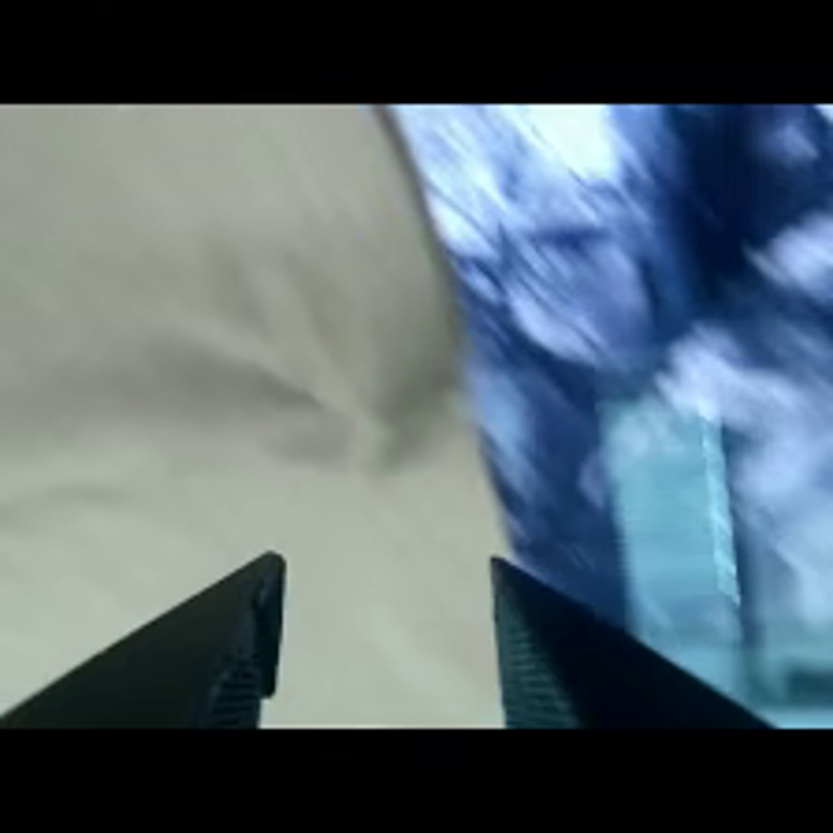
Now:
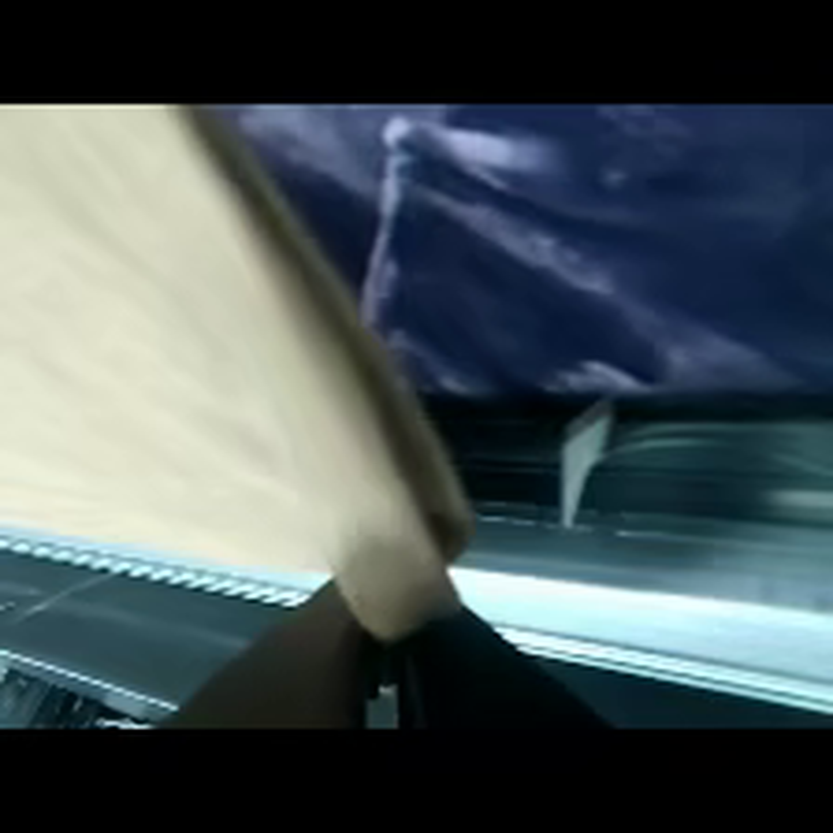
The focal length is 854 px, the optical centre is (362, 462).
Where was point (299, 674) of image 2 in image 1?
on the gripper
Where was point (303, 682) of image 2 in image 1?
on the gripper
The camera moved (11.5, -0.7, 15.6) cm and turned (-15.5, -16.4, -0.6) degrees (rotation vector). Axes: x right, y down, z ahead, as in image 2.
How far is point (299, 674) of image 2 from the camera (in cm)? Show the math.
Same point in image 1: it moves with the camera, so can't triangulate
Estimated depth ≈ 10.9 cm
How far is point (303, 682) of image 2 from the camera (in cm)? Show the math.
Same point in image 1: it moves with the camera, so can't triangulate
Estimated depth ≈ 10.7 cm
